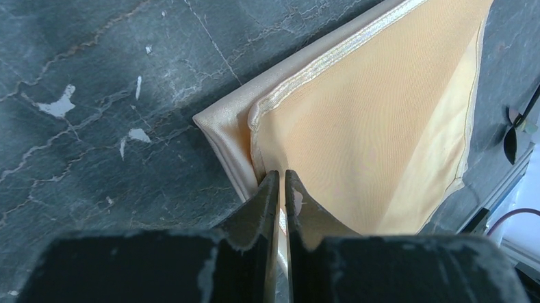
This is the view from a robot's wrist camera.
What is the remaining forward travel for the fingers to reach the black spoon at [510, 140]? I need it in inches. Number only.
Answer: 6.6
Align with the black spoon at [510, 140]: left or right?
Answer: right
